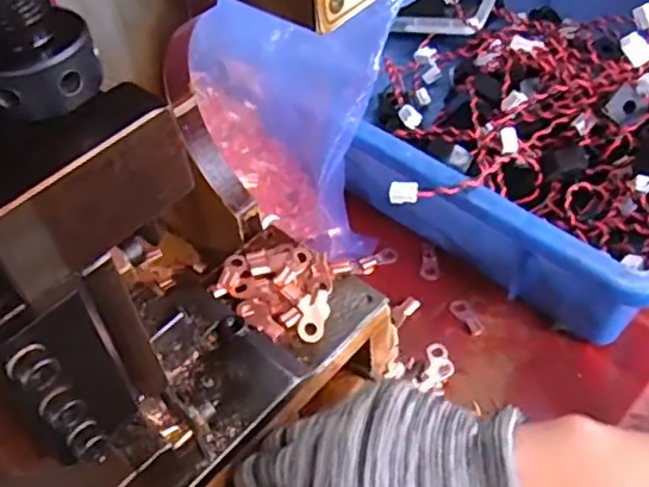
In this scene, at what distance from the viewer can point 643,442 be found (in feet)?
0.84

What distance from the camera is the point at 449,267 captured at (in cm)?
41.7

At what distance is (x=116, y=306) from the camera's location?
7.57 inches

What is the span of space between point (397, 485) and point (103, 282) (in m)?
0.13

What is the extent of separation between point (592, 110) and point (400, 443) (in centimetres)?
26.6

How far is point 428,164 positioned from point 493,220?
46mm

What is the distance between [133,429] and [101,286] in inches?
3.38

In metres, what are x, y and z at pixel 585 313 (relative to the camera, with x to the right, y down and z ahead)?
(0.133, 0.036, 0.353)

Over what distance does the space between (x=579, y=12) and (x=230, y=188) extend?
14.28 inches

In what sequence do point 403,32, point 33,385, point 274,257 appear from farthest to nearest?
1. point 403,32
2. point 274,257
3. point 33,385

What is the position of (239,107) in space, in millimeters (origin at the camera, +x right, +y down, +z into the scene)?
(-57, -91, 455)

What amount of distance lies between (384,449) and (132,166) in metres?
0.14

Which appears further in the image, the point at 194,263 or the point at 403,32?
the point at 403,32

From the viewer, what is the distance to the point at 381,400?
27.2 centimetres

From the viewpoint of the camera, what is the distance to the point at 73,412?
0.582ft

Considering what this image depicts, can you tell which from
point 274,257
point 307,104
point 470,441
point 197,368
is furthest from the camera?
point 307,104

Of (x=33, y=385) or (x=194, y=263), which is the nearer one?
(x=33, y=385)

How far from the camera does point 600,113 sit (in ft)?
1.37

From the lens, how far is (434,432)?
0.26 meters

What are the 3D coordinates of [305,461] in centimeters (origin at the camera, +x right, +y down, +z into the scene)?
(-0.7, 8.2, 25.8)

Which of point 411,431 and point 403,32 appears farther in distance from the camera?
point 403,32

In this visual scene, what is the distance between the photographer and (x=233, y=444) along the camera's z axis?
0.28m

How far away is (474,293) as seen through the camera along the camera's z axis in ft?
1.32
